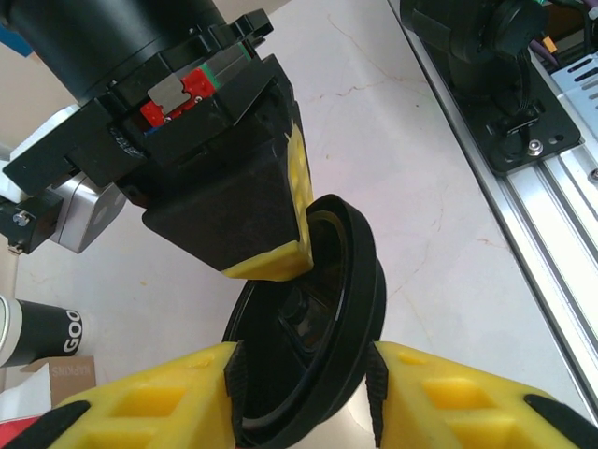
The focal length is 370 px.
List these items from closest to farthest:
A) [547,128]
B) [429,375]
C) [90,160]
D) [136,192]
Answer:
[429,375] < [90,160] < [136,192] < [547,128]

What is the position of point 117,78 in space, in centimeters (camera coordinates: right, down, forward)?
(-5.1, -4.1, 10.3)

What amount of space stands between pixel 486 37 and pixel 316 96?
0.224 meters

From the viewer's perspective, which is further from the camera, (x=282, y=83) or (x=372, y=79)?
(x=372, y=79)

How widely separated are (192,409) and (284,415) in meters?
0.057

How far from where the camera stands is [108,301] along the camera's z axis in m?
0.500

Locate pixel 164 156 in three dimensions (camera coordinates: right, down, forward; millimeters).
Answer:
(-34, -17, 93)

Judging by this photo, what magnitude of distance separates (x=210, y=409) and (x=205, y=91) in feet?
0.223

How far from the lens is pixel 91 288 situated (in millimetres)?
524

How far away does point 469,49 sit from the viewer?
0.253 metres

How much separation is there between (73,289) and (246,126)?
55.0 centimetres

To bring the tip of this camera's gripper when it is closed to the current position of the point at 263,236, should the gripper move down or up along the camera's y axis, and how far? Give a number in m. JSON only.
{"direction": "up", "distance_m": 0.030}

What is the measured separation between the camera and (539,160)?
30.7cm

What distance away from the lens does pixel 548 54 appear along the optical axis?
0.334 meters

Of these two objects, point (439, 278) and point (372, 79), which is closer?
point (439, 278)

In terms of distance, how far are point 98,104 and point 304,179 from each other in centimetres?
8.0

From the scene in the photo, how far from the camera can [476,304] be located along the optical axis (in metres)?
0.302

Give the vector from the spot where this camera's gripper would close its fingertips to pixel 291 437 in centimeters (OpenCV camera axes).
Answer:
(-0.4, 2.9, 1.5)

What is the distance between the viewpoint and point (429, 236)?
0.335 m

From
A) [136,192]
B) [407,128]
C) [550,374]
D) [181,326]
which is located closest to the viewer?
[136,192]

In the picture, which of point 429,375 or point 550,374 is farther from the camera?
point 550,374

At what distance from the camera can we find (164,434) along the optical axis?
0.055m

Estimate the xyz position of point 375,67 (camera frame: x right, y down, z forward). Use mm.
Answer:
(86, -177, 415)

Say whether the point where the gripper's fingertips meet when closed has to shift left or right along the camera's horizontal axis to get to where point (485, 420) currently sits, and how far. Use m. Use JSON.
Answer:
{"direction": "right", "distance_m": 0.028}

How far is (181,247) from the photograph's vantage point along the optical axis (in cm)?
13.8

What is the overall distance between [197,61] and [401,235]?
0.936 ft

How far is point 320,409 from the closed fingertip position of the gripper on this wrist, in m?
0.024
